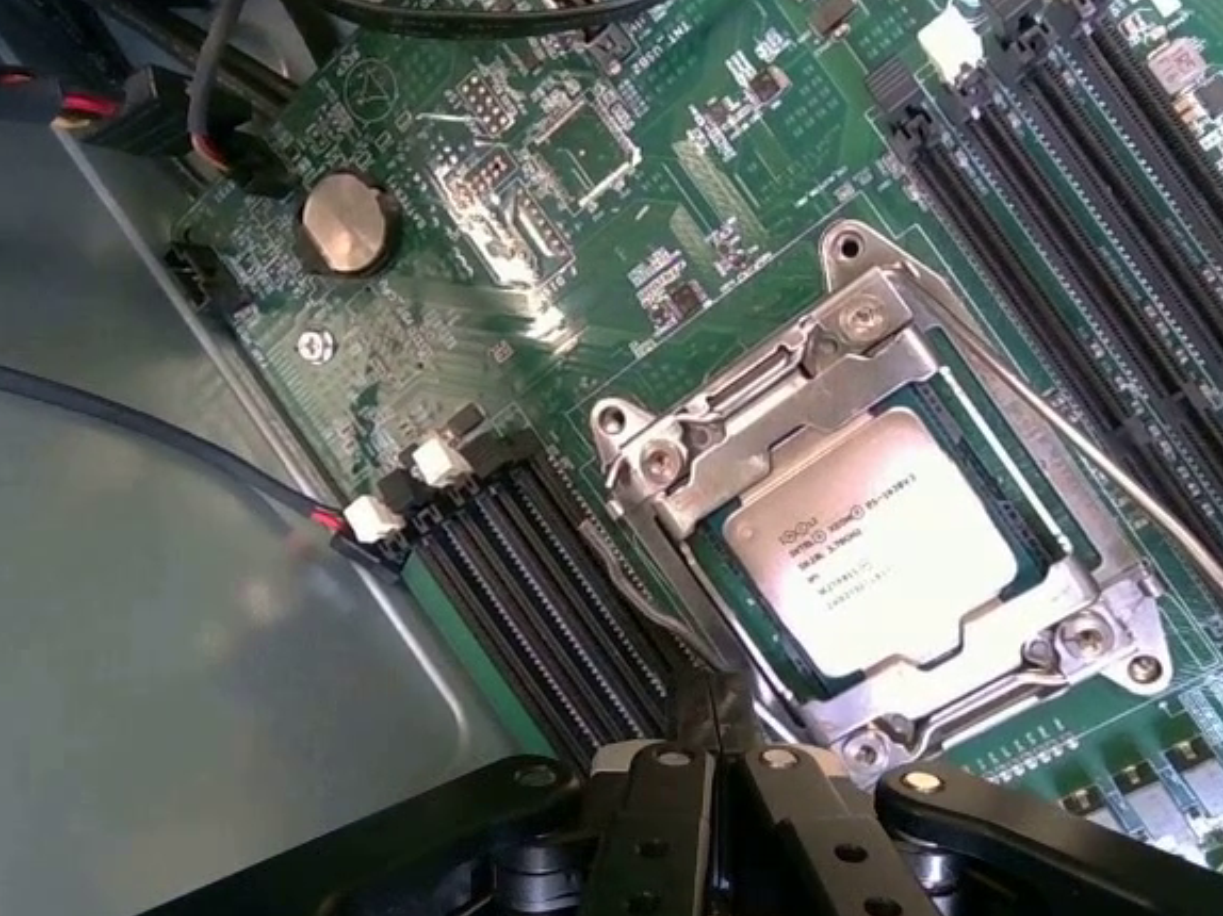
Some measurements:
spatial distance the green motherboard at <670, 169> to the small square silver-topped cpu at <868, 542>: 3 inches
